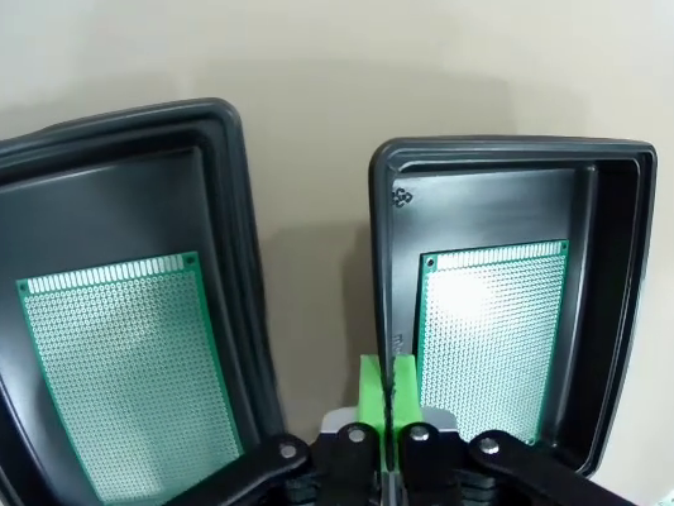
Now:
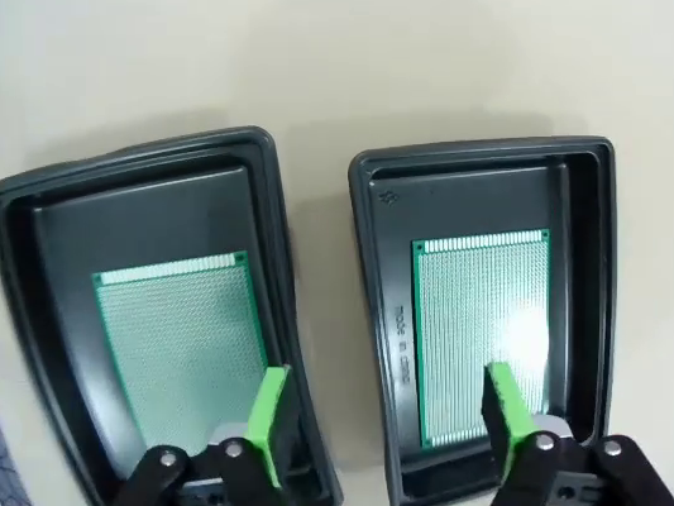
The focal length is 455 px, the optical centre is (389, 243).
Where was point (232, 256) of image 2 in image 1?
[179, 258]
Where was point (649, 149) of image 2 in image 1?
hidden
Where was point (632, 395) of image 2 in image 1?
hidden
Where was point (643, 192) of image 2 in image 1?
hidden
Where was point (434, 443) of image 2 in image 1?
hidden
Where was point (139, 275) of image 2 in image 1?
[72, 281]
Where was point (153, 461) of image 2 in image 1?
on the gripper
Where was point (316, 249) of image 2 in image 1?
[280, 250]
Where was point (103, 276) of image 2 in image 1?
[30, 283]
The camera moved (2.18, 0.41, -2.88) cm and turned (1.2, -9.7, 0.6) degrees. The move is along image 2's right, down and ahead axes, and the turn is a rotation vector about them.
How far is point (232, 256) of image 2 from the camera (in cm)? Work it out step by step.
In image 1: (179, 258)
Lens distortion: too large to triangulate
Estimated depth ≈ 20.3 cm
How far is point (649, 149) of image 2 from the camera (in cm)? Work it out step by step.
In image 1: hidden, so can't triangulate
Estimated depth ≈ 25.7 cm
